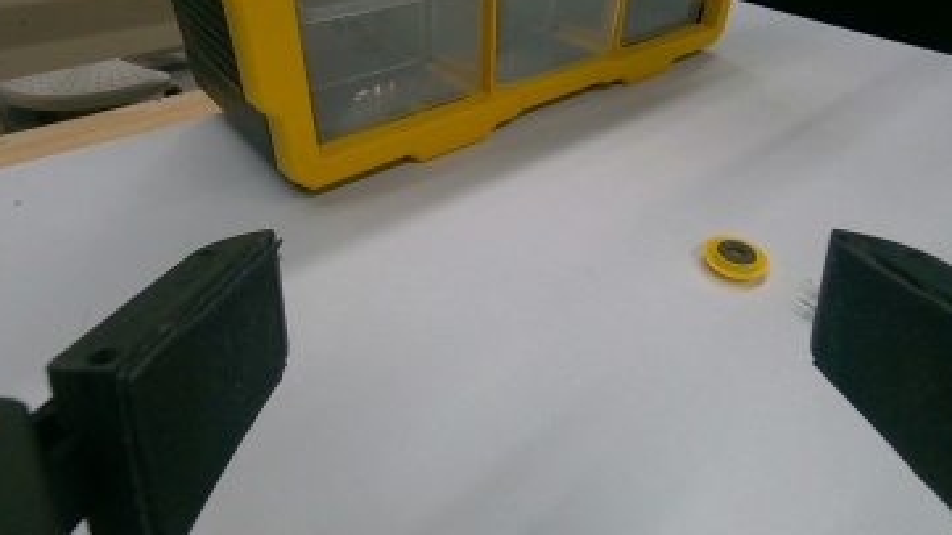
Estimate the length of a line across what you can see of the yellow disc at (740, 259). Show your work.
Actual span ≈ 2.6 cm
Edge pixels: (706, 251), (765, 266)
Span in pixels = sqrt((765 - 706)^2 + (266 - 251)^2) = 61 px
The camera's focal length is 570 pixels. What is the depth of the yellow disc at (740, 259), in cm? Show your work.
Depth = focal length * actual span / span in pixels = 570 * 2.6 / 61 = 24.3 cm
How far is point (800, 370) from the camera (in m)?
0.219
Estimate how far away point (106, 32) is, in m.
1.126
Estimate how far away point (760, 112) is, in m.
0.404
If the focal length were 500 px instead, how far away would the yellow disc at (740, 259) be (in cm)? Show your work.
Depth = focal length * actual span / span in pixels = 500 * 2.6 / 61 = 21.3 cm
